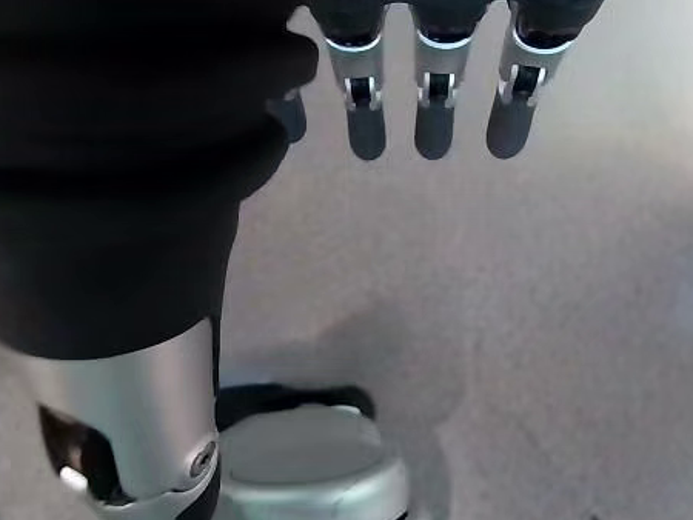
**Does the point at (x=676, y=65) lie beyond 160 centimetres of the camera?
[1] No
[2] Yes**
1

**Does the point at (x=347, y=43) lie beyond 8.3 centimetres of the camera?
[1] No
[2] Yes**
2

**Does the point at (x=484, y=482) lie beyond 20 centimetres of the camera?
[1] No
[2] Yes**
2

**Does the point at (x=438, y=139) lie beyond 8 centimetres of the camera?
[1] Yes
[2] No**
1

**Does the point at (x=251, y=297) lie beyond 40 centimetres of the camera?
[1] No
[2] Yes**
2

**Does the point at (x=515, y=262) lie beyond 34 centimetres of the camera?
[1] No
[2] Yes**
2

